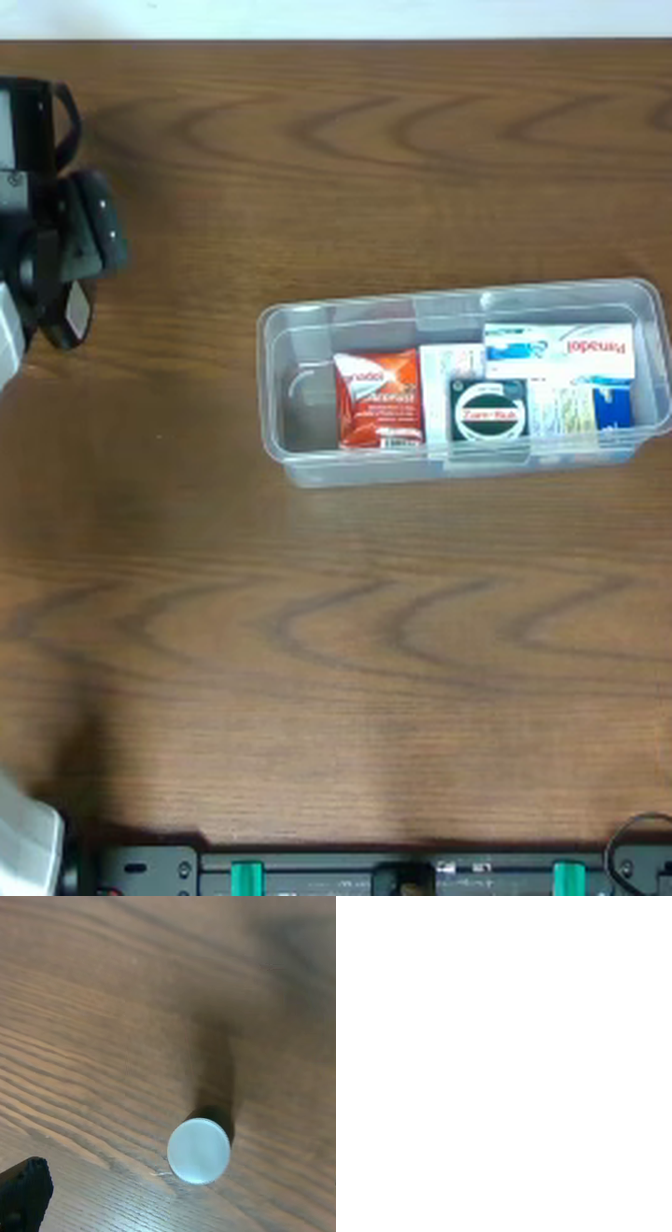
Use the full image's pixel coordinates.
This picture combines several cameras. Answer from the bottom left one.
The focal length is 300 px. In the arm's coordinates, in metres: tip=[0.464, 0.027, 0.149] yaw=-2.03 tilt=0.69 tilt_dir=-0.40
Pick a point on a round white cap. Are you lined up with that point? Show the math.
Round white cap: pixel (199, 1150)
Going straight down, the gripper lands at: (189, 1160)
Gap right in the picture ~ 0.005 m
Gap up in the picture ~ 0.006 m
Picture right, in the arm's axes = (cos(yaw), sin(yaw)) = (cos(-2.03), sin(-2.03)) = (-0.443, -0.896)
Picture up, in the arm's axes = (-sin(yaw), cos(yaw)) = (0.896, -0.443)
Move = gap right * picture right + gap up * picture up = 0.005 * (-0.443, -0.896) + 0.006 * (0.896, -0.443) = (0.003, -0.007) m
New position = tip + move = (0.464, 0.027) + (0.003, -0.007) = (0.467, 0.020) m
Length of the move = sqrt(0.003**2 + (-0.007)**2) = 0.008 m
Lined up (within 0.02 m)? 0.008 < 0.02, so yes
